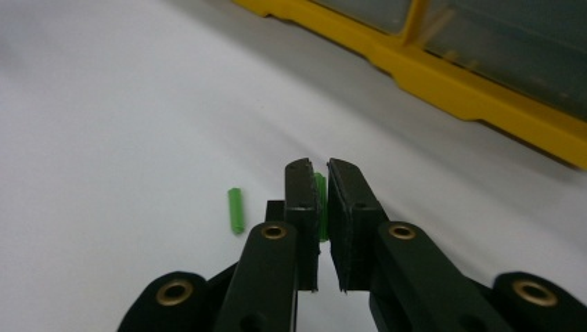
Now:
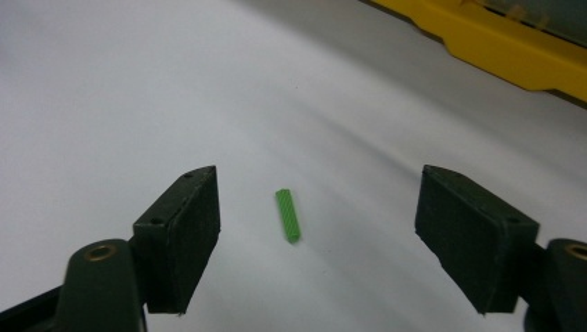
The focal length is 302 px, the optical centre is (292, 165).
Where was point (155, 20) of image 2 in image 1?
[153, 46]
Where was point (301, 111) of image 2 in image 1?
[263, 126]
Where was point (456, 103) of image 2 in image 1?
[398, 126]
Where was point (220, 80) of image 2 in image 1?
[199, 97]
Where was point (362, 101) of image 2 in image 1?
[316, 121]
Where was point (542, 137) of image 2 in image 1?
[469, 159]
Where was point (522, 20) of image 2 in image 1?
[455, 62]
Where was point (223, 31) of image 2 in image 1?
[208, 58]
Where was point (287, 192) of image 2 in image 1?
[237, 191]
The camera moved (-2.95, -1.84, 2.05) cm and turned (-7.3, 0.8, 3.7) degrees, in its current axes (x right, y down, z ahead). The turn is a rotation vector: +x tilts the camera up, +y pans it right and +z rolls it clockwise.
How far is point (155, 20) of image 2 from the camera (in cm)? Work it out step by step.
Match in image 1: (153, 46)
Lens distortion: small
With the camera's turn undone = (153, 46) rotated by (7.3, -0.8, -3.7) degrees = (130, 8)
Parallax in x = 130 − 155 = -25 px
Pixels from centre = 130 − 292 = -162 px
Depth = (focal length × move right − pixels from centre × move ahead) ÷ parallax = (302 × (-2.95) − (-162) × 2.05) ÷ (-25) = (-890.9 − (-332.1)) ÷ (-25) = -558.8 ÷ (-25) = 22.4 cm
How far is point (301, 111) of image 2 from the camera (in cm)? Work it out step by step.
Match in image 1: (263, 126)
Lens distortion: small
With the camera's turn undone = (263, 126) rotated by (7.3, -0.8, -3.7) degrees = (254, 88)
Parallax in x = 254 − 301 = -47 px
Pixels from centre = 254 − 292 = -38 px
Depth = (focal length × move right − pixels from centre × move ahead) ÷ parallax = (302 × (-2.95) − (-38) × 2.05) ÷ (-47) = (-890.9 − (-77.9)) ÷ (-47) = -813 ÷ (-47) = 17.3 cm
